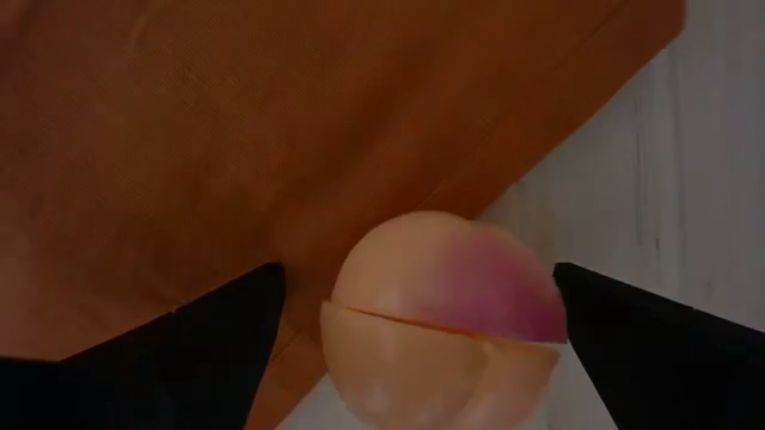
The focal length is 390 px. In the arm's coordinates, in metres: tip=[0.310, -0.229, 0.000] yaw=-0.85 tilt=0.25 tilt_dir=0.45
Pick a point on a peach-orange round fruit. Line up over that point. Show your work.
Peach-orange round fruit: at (442, 320)
Spot straight below the gripper: (420, 285)
Error right in the image ≈ -0.002 m
Error up in the image ≈ 0.003 m
Image right, in the arm's axes = (cos(yaw), sin(yaw)) = (cos(-0.85), sin(-0.85)) = (0.660, -0.751)
Image up, in the arm's axes = (-sin(yaw), cos(yaw)) = (0.751, 0.660)
Move = error right × image right + error up × image up = -0.002 × (0.660, -0.751) + 0.003 × (0.751, 0.660) = (0.001, 0.003) m
New position = tip + move = (0.310, -0.229) + (0.001, 0.003) = (0.311, -0.226) m
Distance to move = √(0.001² + 0.003²) = 0.003 m
Lined up to begin with (within 0.02 m)? 0.003 < 0.02, so yes
